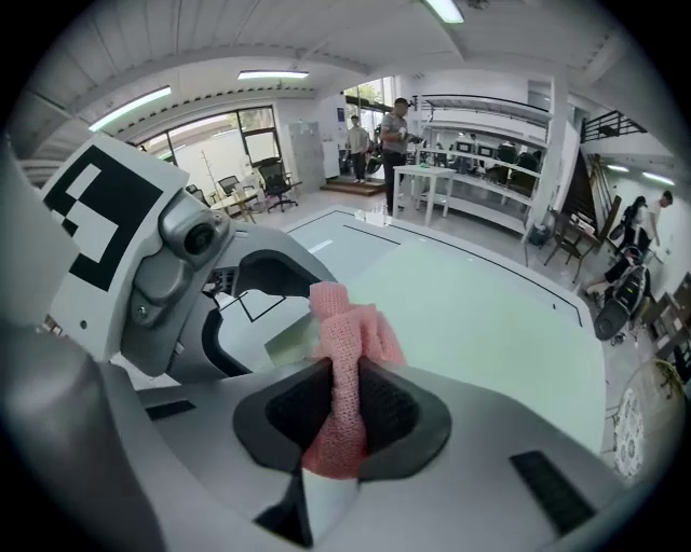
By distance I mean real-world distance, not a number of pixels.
**Question:** Can you measure the spot at pixel [263, 142] to the spot at pixel [381, 226]? Tell me briefly.
**Answer:** About 467 cm apart.

**Question:** the spot at pixel [381, 226] further from lens than the spot at pixel [308, 198]
Reply YES or NO.
**Answer:** NO

**Question:** Verify: the spot at pixel [328, 149] has smaller depth from the camera than the spot at pixel [272, 203]. Reply YES or NO.
**Answer:** NO

**Question:** Depth of the spot at pixel [263, 142] minus depth of the spot at pixel [479, 206]? Tell me briefly.
**Answer:** Approximately 78 cm.

**Question:** I want to know how far the spot at pixel [231, 274] is from the camera. Answer in a sentence.
**Answer:** The camera is 10 cm from the spot at pixel [231, 274].

**Question:** Between the spot at pixel [328, 149] and the spot at pixel [479, 206], how far is it? Tell me briefly.
**Answer:** Roughly 397 cm in a straight line.

